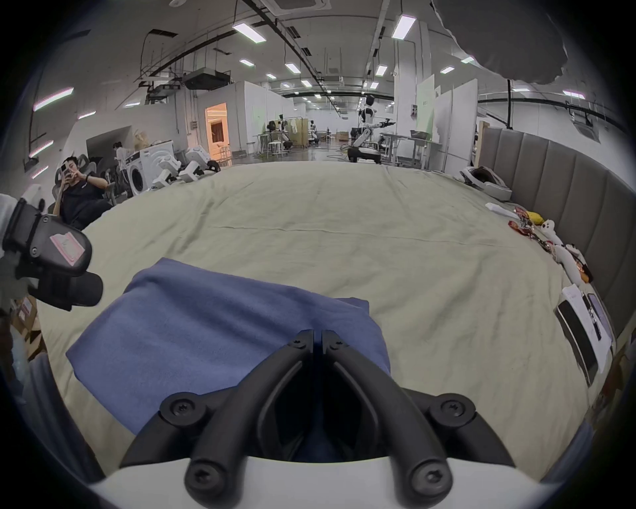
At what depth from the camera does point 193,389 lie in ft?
0.30

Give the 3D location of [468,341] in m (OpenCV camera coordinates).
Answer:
(0.138, 0.080, 0.125)

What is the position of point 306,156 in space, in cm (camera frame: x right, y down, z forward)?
(-32.0, -264.5, 465.6)

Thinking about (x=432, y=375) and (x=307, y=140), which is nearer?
(x=432, y=375)

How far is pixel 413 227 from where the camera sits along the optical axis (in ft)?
0.97

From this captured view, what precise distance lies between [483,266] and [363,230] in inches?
7.79

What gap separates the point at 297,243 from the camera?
25.3cm

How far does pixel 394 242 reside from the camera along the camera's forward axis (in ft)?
0.84

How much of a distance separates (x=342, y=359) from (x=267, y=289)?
0.10m

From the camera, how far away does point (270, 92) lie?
528.3cm

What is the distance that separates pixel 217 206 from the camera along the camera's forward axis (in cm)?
37.9

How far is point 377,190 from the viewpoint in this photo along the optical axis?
1.535ft

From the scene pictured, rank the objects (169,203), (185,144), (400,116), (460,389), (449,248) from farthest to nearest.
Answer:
(185,144)
(400,116)
(169,203)
(449,248)
(460,389)

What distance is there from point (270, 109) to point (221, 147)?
2.38m

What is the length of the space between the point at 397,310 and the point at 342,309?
0.06 meters

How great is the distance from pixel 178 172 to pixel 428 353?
1.27 m

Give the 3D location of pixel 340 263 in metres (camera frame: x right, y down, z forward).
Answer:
(0.026, 0.011, 0.218)

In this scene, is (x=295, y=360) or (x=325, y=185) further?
(x=325, y=185)

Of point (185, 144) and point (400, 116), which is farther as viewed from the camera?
point (185, 144)

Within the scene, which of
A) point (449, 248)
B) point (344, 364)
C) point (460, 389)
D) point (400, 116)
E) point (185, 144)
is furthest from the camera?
point (185, 144)

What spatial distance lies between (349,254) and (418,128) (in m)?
4.47

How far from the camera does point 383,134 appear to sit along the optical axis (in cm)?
325.6

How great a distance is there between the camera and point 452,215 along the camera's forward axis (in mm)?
350
